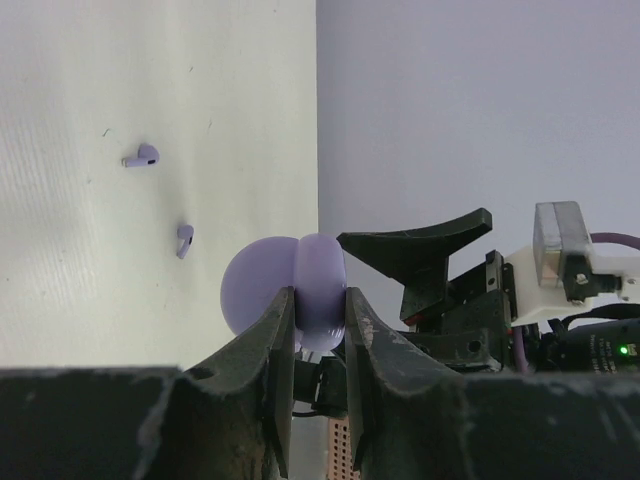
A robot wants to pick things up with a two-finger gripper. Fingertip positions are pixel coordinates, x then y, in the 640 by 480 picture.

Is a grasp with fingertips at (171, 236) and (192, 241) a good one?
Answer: Yes

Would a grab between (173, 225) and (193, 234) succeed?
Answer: Yes

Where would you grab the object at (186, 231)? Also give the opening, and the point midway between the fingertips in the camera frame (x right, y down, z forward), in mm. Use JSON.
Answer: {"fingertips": [[166, 236], [196, 241]], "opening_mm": 47, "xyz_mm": [-138, 0, 375]}

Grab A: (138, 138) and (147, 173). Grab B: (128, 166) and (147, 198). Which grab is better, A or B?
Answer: A

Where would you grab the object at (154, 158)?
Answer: [[132, 141], [150, 175]]

